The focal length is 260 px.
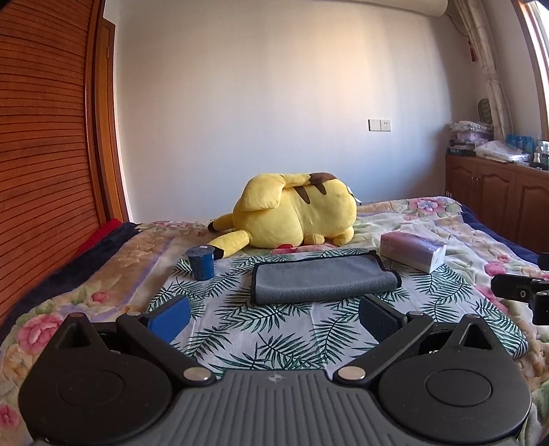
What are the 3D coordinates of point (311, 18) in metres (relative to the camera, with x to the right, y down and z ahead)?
(0.249, -1.429, 1.397)

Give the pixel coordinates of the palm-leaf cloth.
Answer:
(273, 330)

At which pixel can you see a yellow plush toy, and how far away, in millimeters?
[294,212], 751 millimeters

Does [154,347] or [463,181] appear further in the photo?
[463,181]

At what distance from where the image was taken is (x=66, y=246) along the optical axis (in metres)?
0.598

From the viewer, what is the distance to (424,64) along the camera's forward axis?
1.452 metres

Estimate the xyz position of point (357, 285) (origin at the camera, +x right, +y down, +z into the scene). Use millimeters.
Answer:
(152, 112, 451)

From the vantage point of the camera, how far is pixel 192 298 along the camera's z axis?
484mm

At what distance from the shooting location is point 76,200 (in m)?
0.663

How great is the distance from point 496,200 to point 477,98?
1.018 meters

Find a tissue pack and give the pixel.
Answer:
(412, 251)

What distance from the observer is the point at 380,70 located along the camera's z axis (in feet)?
4.904

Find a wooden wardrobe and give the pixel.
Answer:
(38, 151)

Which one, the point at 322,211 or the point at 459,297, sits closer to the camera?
the point at 459,297

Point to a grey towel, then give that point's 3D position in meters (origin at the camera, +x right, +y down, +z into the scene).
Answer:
[323,279], at (0.096, 0.112, 0.503)

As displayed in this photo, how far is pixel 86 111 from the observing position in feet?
2.222

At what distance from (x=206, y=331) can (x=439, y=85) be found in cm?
213.3

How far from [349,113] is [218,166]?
0.952 metres

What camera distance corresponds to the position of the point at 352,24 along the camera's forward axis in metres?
1.398

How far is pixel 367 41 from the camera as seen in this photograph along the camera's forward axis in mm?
1435

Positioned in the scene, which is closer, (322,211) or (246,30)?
(322,211)

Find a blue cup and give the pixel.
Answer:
(200, 262)

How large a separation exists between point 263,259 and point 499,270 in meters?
0.624
